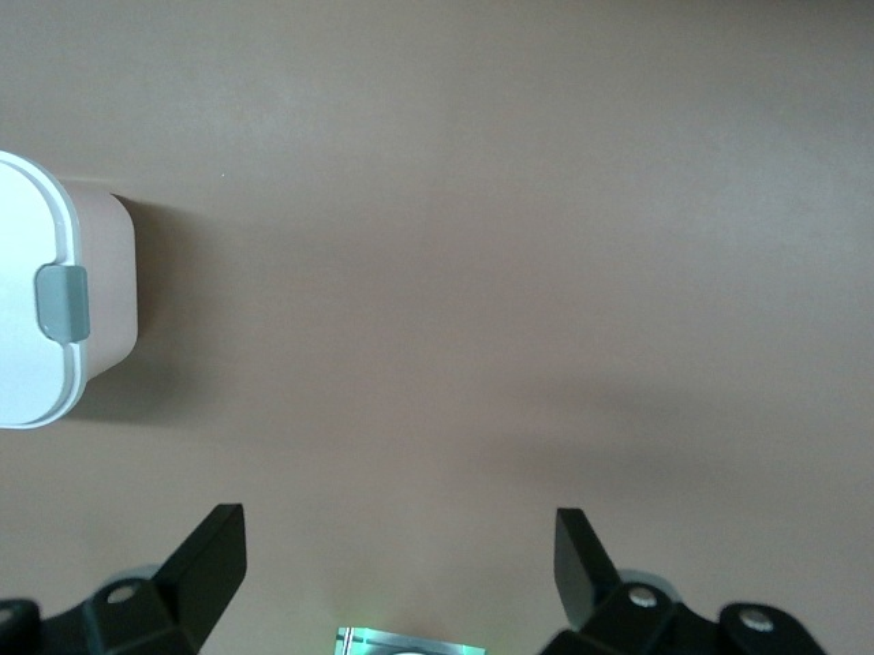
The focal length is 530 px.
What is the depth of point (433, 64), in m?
0.54
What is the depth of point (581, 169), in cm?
56.1
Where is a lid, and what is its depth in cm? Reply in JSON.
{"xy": [44, 280], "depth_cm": 42.6}
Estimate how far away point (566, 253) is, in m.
0.58
